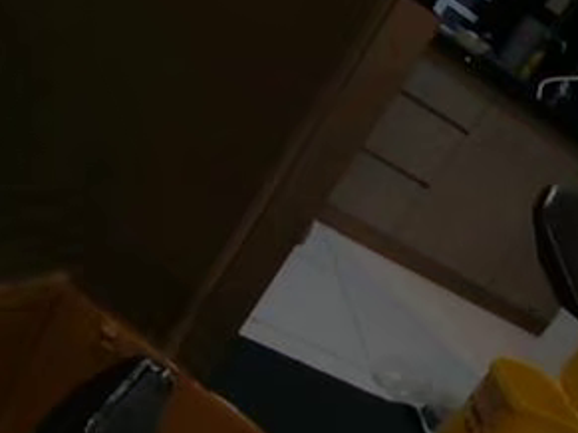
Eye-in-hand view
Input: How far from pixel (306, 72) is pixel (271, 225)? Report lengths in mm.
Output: 144 millimetres
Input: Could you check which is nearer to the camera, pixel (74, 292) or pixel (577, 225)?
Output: pixel (577, 225)
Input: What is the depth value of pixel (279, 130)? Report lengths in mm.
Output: 720 millimetres
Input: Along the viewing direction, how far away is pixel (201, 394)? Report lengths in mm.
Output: 511 millimetres
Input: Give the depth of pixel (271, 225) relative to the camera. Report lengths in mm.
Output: 754 millimetres
